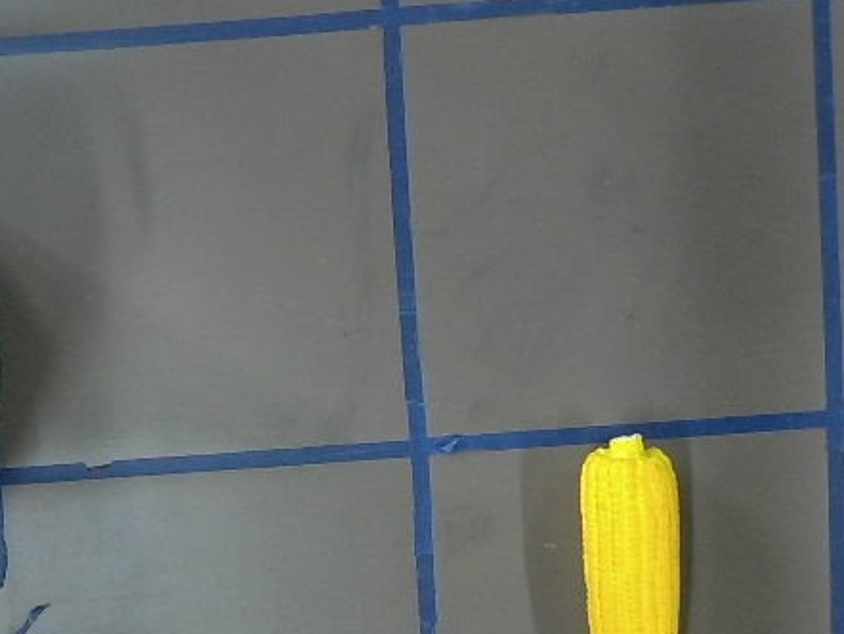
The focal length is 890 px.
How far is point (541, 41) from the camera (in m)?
0.483
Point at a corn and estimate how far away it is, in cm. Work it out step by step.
Pixel: (629, 482)
Edges: (589, 604), (678, 604)
Apparent size = 678 - 589 = 89 px
Real size ≈ 4.6 cm
Depth = focal length × real size / apparent size = 890 × 4.6 / 89 = 46.0 cm
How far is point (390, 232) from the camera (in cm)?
49.2
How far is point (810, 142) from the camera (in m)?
0.487
